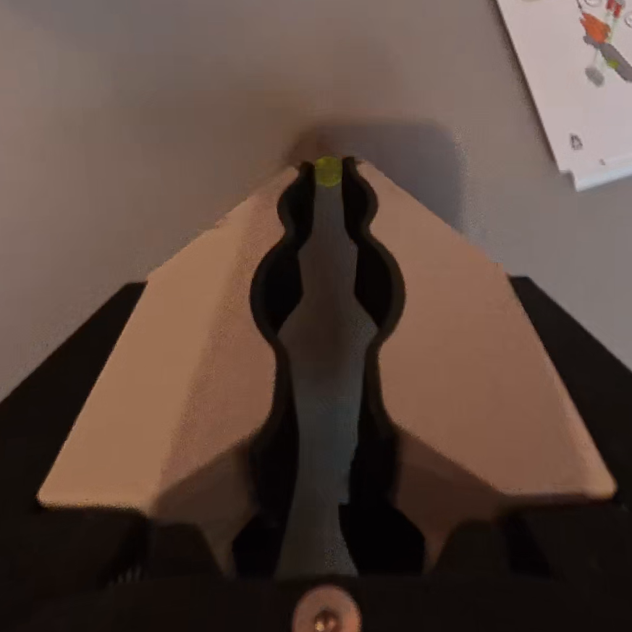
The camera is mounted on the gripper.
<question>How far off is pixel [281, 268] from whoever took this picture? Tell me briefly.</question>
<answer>I'd say 10.3 cm.</answer>
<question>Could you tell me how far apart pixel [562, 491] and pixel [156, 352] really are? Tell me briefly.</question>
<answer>5.5 cm or so.</answer>
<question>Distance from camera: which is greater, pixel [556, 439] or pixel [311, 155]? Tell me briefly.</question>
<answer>Pixel [311, 155] is deeper.</answer>
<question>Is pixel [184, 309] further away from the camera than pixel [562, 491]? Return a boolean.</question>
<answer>True</answer>
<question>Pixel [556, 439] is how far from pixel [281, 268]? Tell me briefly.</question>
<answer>The distance is about 5.2 cm.</answer>
